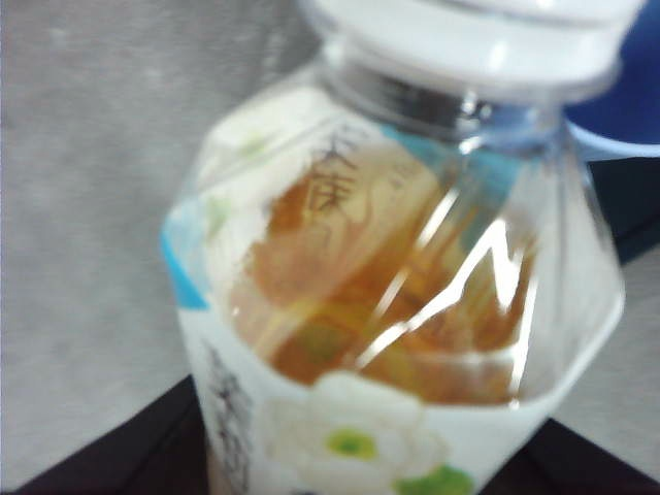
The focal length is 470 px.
1. Estimate depth: point <197, 227>. In cm, please. Digits only.
18.8
2. depth of point <591, 33>
In cm, please. Digits only.
18.2
3. what is distance of the bottle at <392, 308> to the camera
In cm, please. Digits only.
15.7
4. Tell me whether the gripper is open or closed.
The gripper seems to be open at least partway, with dark finger-like parts at the bottom on either side of the bottle.
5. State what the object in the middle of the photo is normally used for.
It is a bottle, normally used for holding a drink.
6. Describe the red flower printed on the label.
The flower on the label is actually white, with a yellow-green center.
7. Distance of point <404, 227> from the lens in cm? Digits only.
17.5
